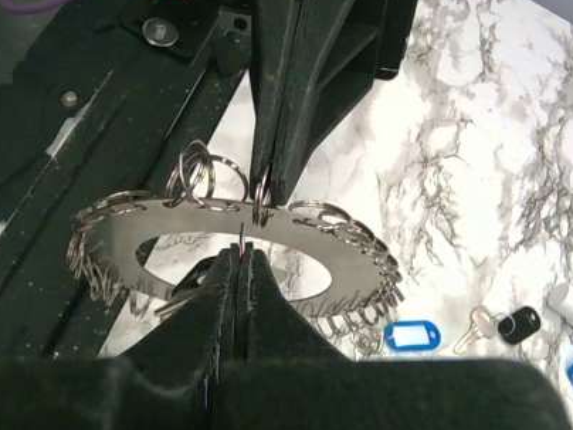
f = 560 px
Input: Would 6cm of travel straight ahead put the fingertips short of the black-framed plastic key tag at (519, 324)? (yes/no)
Output: Yes.
Input: If the blue tag at (406, 335) were picked up and set down at the black-framed plastic key tag at (519, 324), which way would it have moved across the image: left or right?
Output: right
